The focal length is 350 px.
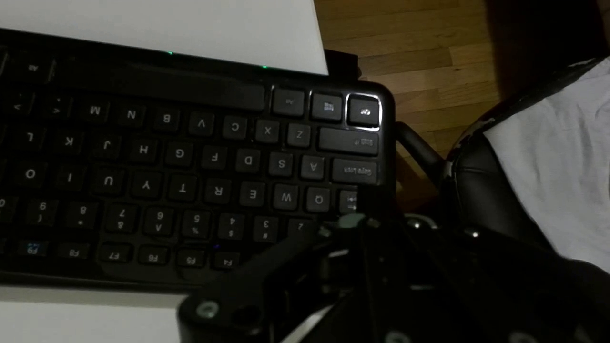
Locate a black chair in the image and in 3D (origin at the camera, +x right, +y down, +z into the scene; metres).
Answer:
(491,181), at (0.289, 0.013, 0.551)

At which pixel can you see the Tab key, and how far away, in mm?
[349, 202], 207 mm

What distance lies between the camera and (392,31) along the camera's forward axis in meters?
1.06

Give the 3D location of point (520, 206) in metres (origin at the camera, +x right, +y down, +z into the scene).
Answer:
(0.331, 0.052, 0.544)

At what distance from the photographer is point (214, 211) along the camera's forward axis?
195 mm

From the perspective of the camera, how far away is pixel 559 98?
572 mm

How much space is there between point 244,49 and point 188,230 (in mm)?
121

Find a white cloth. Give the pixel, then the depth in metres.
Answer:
[562, 157], 0.559 metres

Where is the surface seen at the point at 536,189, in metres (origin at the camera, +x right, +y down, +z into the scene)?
(0.359, 0.027, 0.548)

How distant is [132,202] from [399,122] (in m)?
0.82

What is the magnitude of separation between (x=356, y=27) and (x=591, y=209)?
0.75 metres

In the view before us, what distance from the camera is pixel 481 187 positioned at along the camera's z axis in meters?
0.55

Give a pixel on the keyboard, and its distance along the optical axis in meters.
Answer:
(161, 143), 0.198 meters

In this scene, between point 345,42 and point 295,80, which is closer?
point 295,80

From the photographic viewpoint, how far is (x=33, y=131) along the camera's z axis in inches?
7.32

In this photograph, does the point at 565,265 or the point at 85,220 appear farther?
the point at 85,220

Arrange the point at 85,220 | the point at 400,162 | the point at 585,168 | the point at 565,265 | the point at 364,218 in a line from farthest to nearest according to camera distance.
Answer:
the point at 400,162
the point at 585,168
the point at 85,220
the point at 364,218
the point at 565,265

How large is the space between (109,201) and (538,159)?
0.60m

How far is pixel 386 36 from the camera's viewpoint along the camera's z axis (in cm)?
105.4

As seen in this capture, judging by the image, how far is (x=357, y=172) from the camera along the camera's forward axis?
21.1cm

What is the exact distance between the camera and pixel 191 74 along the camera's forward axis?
0.21 meters
